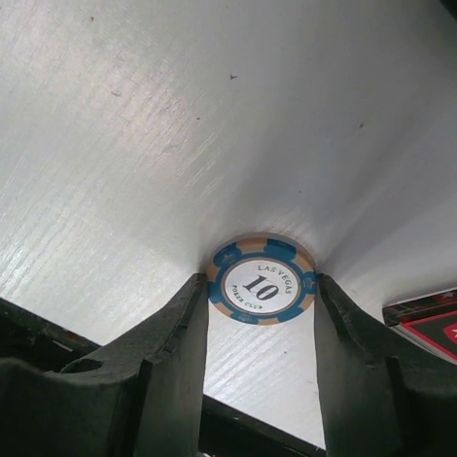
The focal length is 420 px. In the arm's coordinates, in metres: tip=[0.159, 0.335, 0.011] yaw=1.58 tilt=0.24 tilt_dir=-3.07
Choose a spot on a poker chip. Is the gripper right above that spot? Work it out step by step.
Poker chip: at (260, 271)
Going straight down, the gripper lands at: (263, 281)
Offset right in the image: about -0.001 m
Offset up in the image: about 0.007 m
Image right, in the arm's axes = (cos(yaw), sin(yaw)) = (cos(1.58), sin(1.58)) = (-0.009, 1.000)
Image up, in the arm's axes = (-sin(yaw), cos(yaw)) = (-1.000, -0.009)
Move = offset right * image right + offset up * image up = -0.001 * (-0.009, 1.000) + 0.007 * (-1.000, -0.009) = (-0.007, -0.001) m
Goal = tip + move = (0.159, 0.335) + (-0.007, -0.001) = (0.152, 0.334) m
Distance to move = sqrt((-0.007)^2 + (-0.001)^2) = 0.007 m
Lined up (within 0.02 m)? 0.007 < 0.02, so yes
